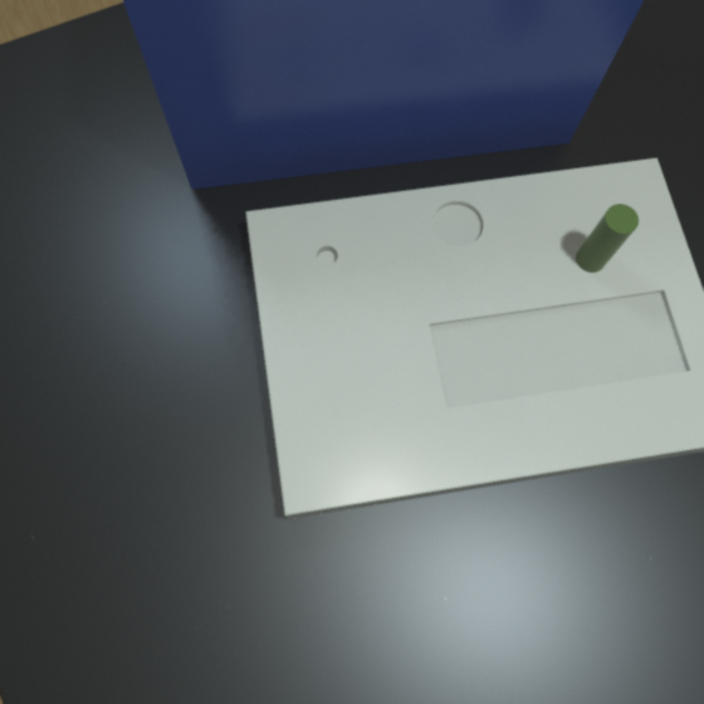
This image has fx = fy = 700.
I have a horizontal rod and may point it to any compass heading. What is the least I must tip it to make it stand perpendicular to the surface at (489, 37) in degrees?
0°
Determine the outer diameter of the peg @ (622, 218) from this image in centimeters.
1.4cm
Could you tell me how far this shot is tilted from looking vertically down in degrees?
19°
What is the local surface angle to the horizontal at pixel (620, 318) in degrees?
0°
